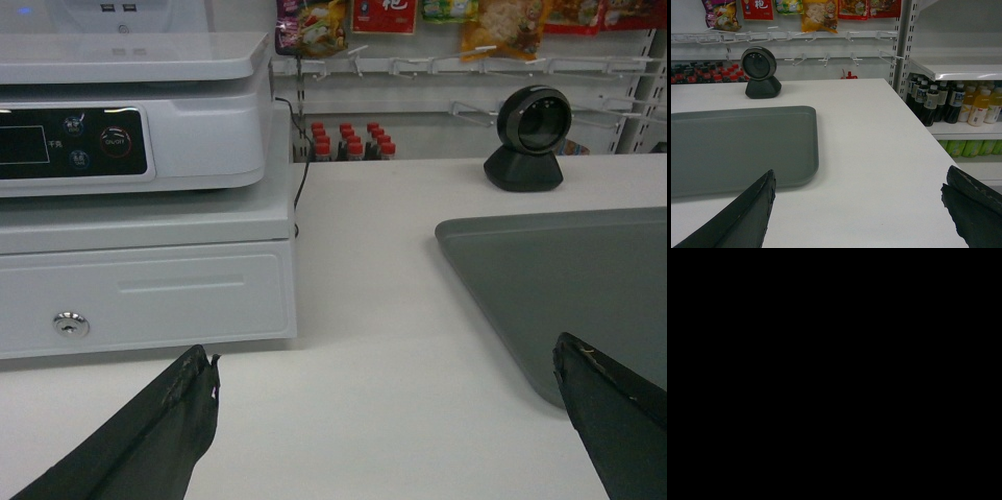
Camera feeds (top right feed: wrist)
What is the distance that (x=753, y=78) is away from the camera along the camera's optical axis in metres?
0.579

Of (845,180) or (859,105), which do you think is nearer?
(845,180)

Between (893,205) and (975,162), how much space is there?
119.3 cm

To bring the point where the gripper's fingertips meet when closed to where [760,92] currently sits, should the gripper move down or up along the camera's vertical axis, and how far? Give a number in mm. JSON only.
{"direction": "up", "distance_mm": 123}

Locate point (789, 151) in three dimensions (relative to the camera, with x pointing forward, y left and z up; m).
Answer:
(0.379, 0.094, -0.043)

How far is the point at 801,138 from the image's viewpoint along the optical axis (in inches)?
16.22

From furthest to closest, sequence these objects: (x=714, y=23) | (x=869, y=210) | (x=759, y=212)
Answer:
(x=714, y=23)
(x=869, y=210)
(x=759, y=212)

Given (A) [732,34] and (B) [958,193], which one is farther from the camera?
(A) [732,34]

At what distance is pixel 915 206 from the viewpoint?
277 mm

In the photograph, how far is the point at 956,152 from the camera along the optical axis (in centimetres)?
123.1

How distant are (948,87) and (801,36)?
791 mm

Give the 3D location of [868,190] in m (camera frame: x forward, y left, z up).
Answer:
(0.302, -0.040, -0.092)

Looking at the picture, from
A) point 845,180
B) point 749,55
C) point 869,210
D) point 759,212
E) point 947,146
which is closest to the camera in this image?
point 759,212

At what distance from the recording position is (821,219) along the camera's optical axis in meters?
0.260

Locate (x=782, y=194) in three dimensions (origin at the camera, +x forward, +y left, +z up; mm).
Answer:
(293, 83, -96)

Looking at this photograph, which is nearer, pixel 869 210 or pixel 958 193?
pixel 958 193

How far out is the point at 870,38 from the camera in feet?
3.608

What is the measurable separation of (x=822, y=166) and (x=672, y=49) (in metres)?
1.214

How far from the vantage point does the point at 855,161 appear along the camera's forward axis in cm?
36.0

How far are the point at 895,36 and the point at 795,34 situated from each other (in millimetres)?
526

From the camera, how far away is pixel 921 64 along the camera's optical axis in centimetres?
98.5

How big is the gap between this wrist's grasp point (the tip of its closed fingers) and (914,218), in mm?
203

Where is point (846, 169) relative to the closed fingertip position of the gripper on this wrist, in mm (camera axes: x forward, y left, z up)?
(241, 0, -46)

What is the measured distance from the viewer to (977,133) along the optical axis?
1011 mm

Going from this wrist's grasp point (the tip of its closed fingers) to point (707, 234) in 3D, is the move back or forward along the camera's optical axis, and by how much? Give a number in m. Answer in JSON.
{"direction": "back", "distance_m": 0.040}

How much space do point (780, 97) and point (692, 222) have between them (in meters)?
0.409

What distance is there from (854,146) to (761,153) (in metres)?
0.172
